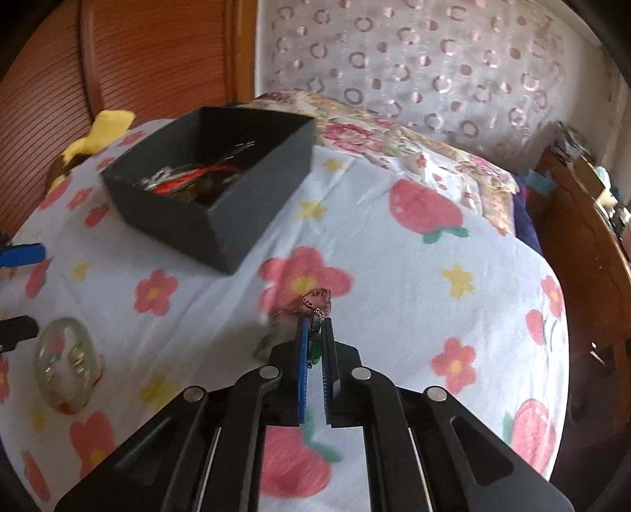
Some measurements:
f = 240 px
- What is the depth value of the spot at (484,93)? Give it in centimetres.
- ~106.5 cm
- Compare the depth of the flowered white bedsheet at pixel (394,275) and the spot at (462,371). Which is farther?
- the flowered white bedsheet at pixel (394,275)
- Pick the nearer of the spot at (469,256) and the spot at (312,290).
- the spot at (312,290)
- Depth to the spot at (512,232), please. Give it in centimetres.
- ~63.8 cm
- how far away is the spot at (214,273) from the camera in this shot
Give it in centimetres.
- ~14.5 cm
